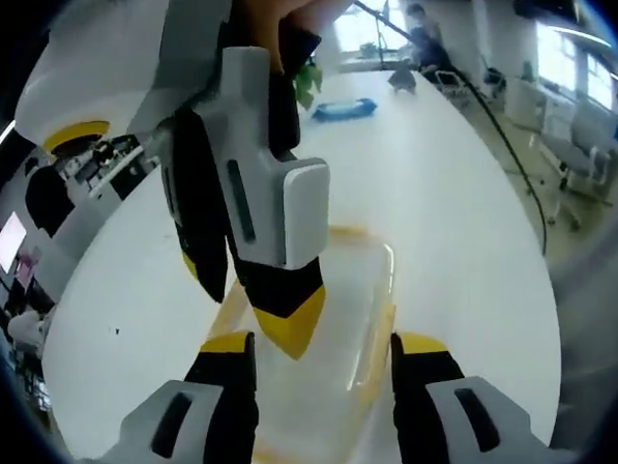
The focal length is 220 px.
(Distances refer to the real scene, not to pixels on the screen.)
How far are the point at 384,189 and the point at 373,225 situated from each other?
75 mm

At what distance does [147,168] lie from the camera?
102.15 inches

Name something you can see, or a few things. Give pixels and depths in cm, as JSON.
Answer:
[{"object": "white table", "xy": [450, 201], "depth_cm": 25.4}, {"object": "container", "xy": [316, 355], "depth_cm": 17.2}]

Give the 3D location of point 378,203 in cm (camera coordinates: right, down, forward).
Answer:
(9.3, -3.8, 28.5)

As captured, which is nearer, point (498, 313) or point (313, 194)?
point (313, 194)

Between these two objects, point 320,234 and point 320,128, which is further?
point 320,128

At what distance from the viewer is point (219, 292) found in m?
0.147

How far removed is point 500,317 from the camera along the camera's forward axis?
13.8 cm

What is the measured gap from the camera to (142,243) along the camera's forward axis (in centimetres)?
37.7

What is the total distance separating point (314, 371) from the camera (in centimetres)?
16.2

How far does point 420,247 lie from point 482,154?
11.33 inches

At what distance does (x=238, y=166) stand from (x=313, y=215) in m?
0.027

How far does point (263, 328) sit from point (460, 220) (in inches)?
10.18

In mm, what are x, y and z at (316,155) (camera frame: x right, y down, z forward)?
(13, -151, 419)

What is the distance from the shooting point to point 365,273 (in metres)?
0.218

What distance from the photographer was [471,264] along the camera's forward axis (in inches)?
7.34

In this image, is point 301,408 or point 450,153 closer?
point 301,408

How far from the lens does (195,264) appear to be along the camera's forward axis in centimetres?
12.5
